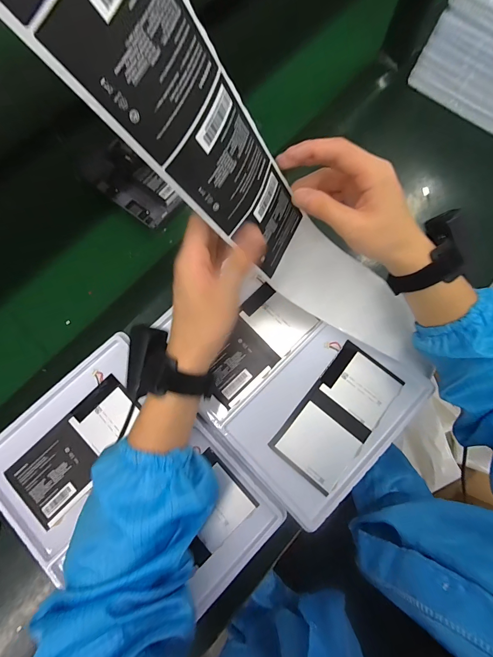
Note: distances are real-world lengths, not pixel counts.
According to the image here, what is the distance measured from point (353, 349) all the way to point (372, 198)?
0.207m

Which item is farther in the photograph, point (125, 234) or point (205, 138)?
point (125, 234)

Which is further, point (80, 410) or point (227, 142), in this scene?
point (80, 410)

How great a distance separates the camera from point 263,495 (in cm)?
37.4

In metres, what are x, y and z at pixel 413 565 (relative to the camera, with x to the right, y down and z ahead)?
(0.143, 0.203, 0.262)

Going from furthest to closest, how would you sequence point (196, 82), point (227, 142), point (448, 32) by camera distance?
1. point (448, 32)
2. point (227, 142)
3. point (196, 82)

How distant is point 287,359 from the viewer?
0.407 meters

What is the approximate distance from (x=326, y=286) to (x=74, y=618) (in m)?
0.385

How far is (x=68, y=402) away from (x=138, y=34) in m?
0.392

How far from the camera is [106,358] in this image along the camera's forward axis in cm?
41.0

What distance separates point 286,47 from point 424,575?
1.140 m

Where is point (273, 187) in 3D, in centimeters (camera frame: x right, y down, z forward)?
(2.5, -12.9, 28.2)

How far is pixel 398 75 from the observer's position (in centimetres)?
54.2

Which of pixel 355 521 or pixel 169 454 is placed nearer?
pixel 169 454

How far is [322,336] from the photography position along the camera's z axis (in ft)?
1.374

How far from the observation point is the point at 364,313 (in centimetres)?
39.7

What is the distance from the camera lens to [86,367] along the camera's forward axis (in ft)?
1.342

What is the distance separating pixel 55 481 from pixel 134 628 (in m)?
0.208

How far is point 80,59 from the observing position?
0.151 metres

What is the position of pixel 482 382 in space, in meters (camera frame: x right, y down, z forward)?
(0.239, 0.054, 0.309)

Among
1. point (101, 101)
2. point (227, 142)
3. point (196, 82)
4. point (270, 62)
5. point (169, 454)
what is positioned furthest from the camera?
point (270, 62)

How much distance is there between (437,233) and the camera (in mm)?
315

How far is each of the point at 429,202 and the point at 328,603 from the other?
1.820 feet
